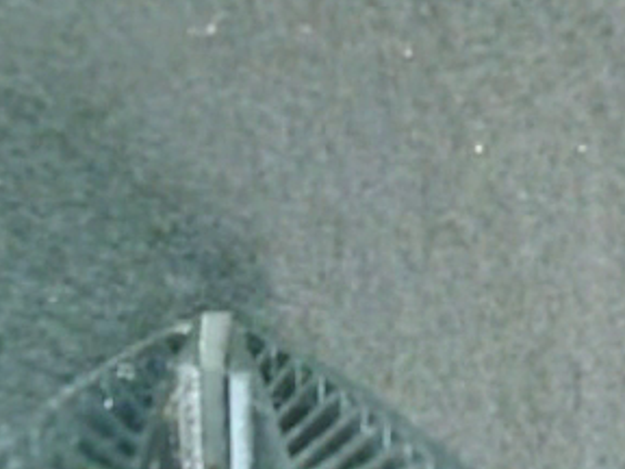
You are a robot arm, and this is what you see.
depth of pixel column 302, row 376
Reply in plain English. The estimated depth of pixel column 302, row 376 from the camera is 0.119 meters.
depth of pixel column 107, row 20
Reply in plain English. The estimated depth of pixel column 107, row 20 from the camera is 0.150 meters.
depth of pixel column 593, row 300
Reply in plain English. The estimated depth of pixel column 593, row 300 from the camera is 0.156 meters.
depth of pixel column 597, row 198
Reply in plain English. The estimated depth of pixel column 597, row 198 from the camera is 0.154 meters.
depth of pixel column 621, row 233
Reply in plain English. The estimated depth of pixel column 621, row 233 from the camera is 0.155 meters.
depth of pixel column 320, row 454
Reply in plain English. The estimated depth of pixel column 320, row 454 from the camera is 0.105 meters.
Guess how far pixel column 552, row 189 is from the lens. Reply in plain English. Seen from the camera, pixel column 552, row 189 lies at a depth of 0.154 meters.
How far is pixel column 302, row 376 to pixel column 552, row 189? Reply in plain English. Measured point to point, pixel column 302, row 376 and pixel column 552, row 189 are 0.057 meters apart.
